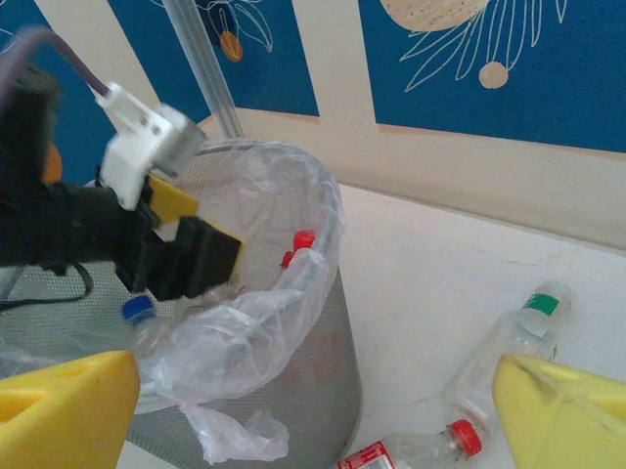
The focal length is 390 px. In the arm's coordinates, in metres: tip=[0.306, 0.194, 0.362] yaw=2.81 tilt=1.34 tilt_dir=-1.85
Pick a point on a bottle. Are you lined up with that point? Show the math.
Bottle: pixel (457, 444)
Where the gripper would land, going straight down: below the picture
Offset right in the picture: about 0.064 m
Offset up in the picture: about 0.094 m
Picture right, in the arm's axes = (cos(yaw), sin(yaw)) = (cos(2.81), sin(2.81)) = (-0.946, 0.326)
Picture up, in the arm's axes = (-sin(yaw), cos(yaw)) = (-0.326, -0.946)
Move = offset right * picture right + offset up * picture up = 0.064 * (-0.946, 0.326) + 0.094 * (-0.326, -0.946) = (-0.091, -0.068) m
New position = tip + move = (0.306, 0.194) + (-0.091, -0.068) = (0.215, 0.126) m
Length of the move = sqrt((-0.091)^2 + (-0.068)^2) = 0.114 m
Lined up (within 0.02 m)? 0.114 >= 0.02, so no
